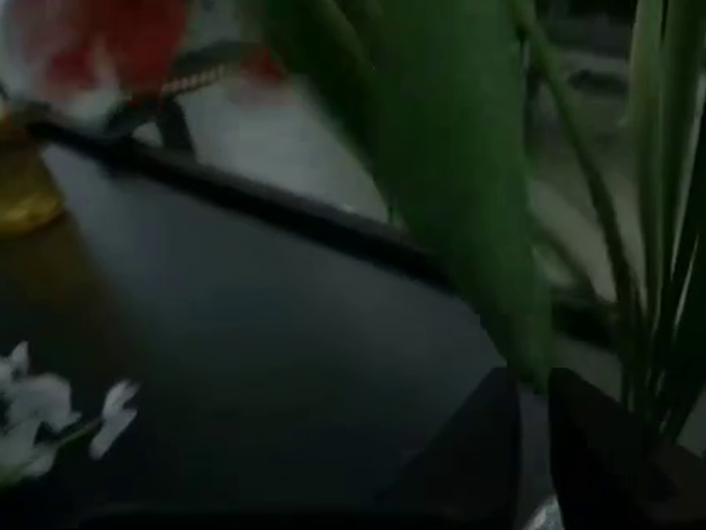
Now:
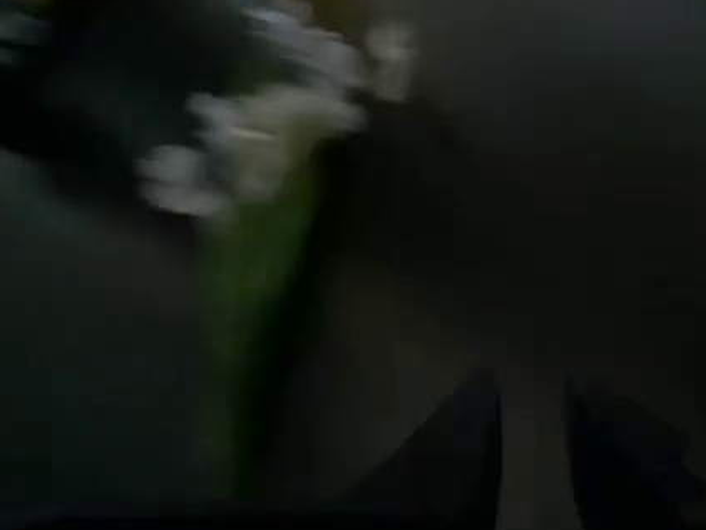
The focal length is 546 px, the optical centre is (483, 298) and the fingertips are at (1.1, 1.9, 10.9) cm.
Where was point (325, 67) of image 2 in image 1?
[27, 409]
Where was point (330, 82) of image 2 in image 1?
[27, 425]
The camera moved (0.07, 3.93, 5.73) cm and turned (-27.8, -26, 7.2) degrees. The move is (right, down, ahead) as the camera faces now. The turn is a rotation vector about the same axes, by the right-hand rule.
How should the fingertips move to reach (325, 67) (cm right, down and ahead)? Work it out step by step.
Same point in image 1: (27, 409)
Lens distortion: small
With the camera's turn undone = (27, 409) rotated by (27.8, 26, -7.2) degrees = (347, 172)
Shift in y = 172 - 67 = 105 px
Pixels from centre = 172 - 298 = -126 px
Depth = (focal length * move down - pixels from centre * move ahead) / shift = (546 * 3.93 - (-126) * 5.73) / 105 = (2145.78 - (-721.98)) / 105 = 2867.76 / 105 = 27.3 cm
Right of the camera = (x - centre x) * depth / focal length = (325 - 483) * 27.3 / 546 = -7.9 cm
Down from the camera = (y - centre y) * depth / focal length = (67 - 298) * 27.3 / 546 = -11.6 cm
From the fingertips = (right, down, depth) - fingertips = (-7.9, -11.6, 27.3) - (1.1, 1.9, 10.9) = (-9.0, -13.5, 16.4) cm
Would closing now pinch that exact spot? no
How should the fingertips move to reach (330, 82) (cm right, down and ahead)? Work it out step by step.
Same point in image 1: (27, 425)
Lens distortion: small
With the camera's turn undone = (27, 425) rotated by (27.8, 26, -7.2) degrees = (351, 184)
Shift in y = 184 - 82 = 102 px
Pixels from centre = 184 - 298 = -114 px
Depth = (focal length * move down - pixels from centre * move ahead) / shift = (546 * 3.93 - (-114) * 5.73) / 102 = (2145.78 - (-653.22)) / 102 = 2799 / 102 = 27.4 cm
Right of the camera = (x - centre x) * depth / focal length = (330 - 483) * 27.4 / 546 = -7.7 cm
Down from the camera = (y - centre y) * depth / focal length = (82 - 298) * 27.4 / 546 = -10.8 cm
From the fingertips = (right, down, depth) - fingertips = (-7.7, -10.8, 27.4) - (1.1, 1.9, 10.9) = (-8.8, -12.7, 16.5) cm
Would closing now pinch that exact spot? no
